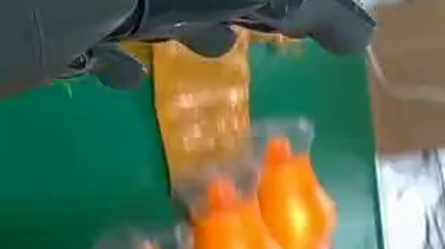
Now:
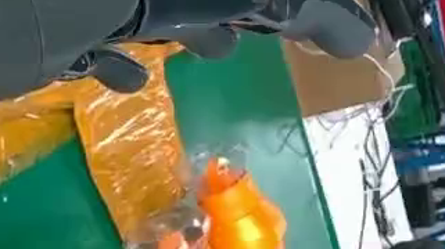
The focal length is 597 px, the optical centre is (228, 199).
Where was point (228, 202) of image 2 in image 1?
[281, 178]
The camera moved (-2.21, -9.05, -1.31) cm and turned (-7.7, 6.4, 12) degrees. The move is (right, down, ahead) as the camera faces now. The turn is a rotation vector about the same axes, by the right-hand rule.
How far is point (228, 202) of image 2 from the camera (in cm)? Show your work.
Match in image 1: (281, 178)
Lens distortion: small
Corrected for the turn = (281, 178) rotated by (7.7, -6.4, -12) degrees = (201, 94)
Parallax in y = 94 − 202 = -108 px
Pixels from centre = 94 − 199 = -105 px
Depth = (focal length × move down − pixels from centre × move ahead) / parallax = (597 × (-9.05) − (-105) × (-1.31)) / (-108) = (-5402.85 − 137.55) / (-108) = -5540.4 / (-108) = 51.3 cm
